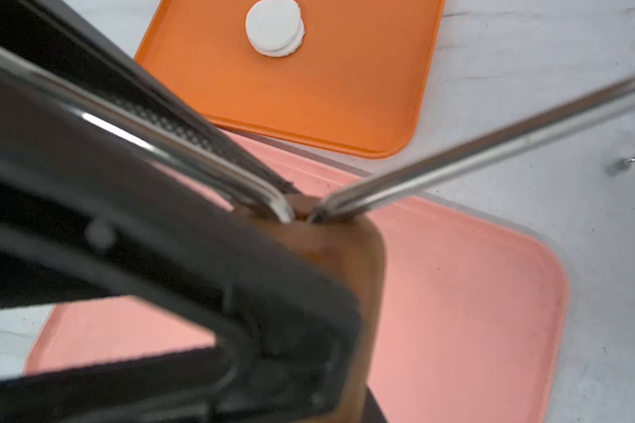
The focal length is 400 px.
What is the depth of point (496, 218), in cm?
32.0
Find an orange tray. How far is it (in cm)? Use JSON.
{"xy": [346, 83], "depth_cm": 39.3}
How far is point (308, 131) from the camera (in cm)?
38.3
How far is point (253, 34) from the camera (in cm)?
42.6
